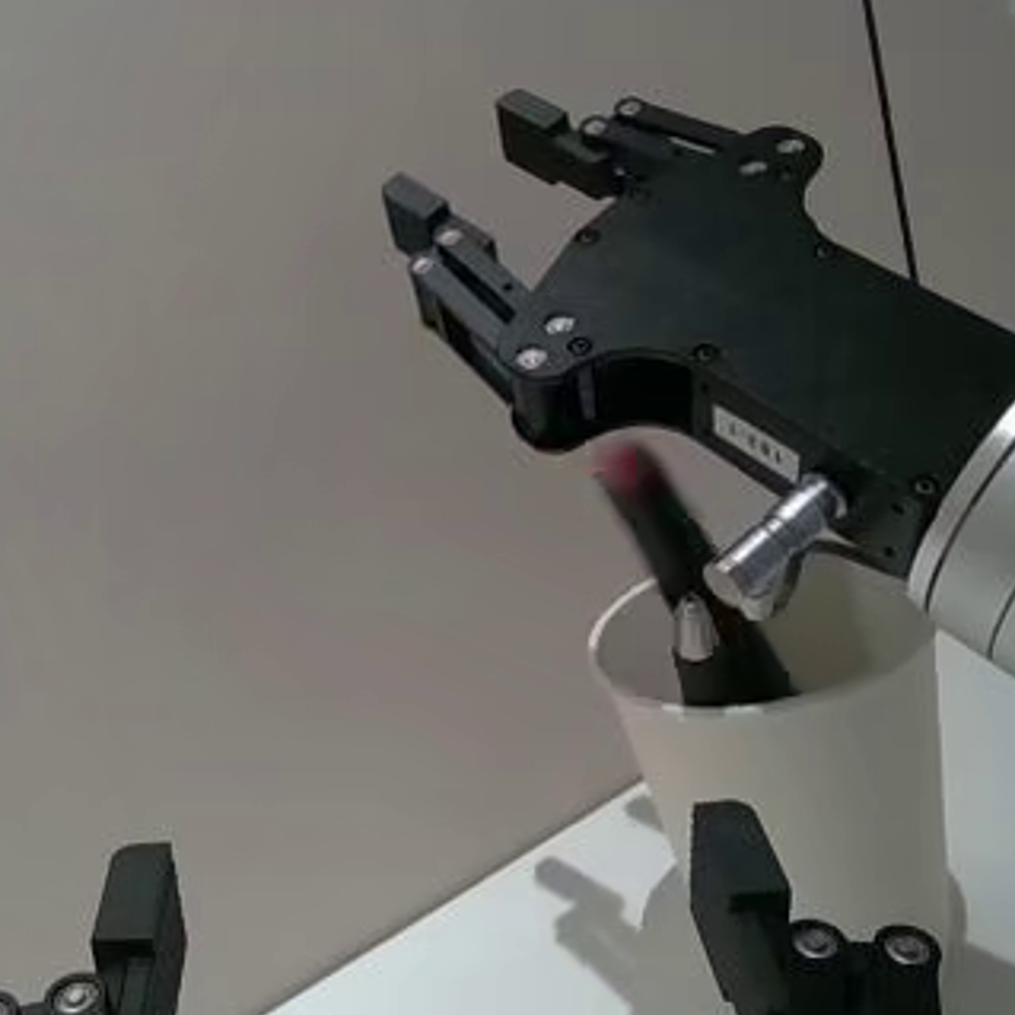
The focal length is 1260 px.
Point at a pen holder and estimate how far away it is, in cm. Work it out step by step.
Pixel: (838, 762)
Opposite edges: (645, 771), (940, 745)
Size in pixels = √((940 - 645)² + (771 - 745)²) = 296 px
Physical size ≈ 7.2 cm
Depth = focal length · physical size / size in pixels = 1260 · 7.2 / 296 = 30.6 cm
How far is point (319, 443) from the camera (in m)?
0.401
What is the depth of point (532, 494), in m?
0.440
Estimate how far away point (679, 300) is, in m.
0.220
